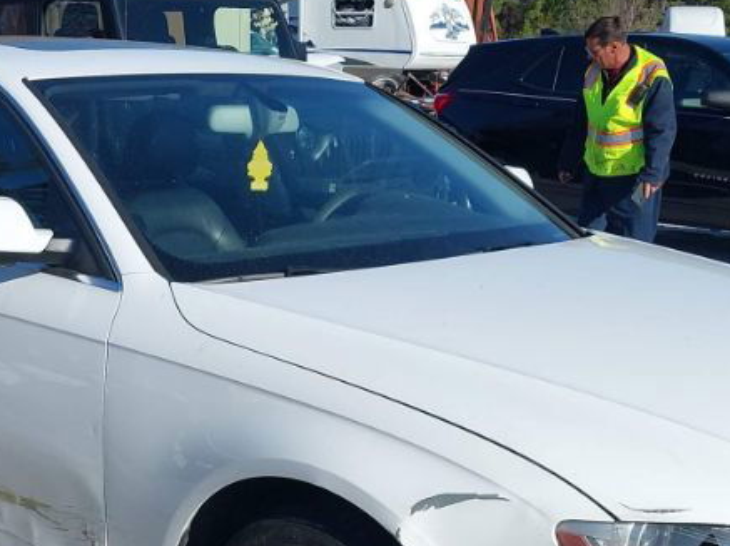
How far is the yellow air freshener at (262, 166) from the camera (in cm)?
373.7
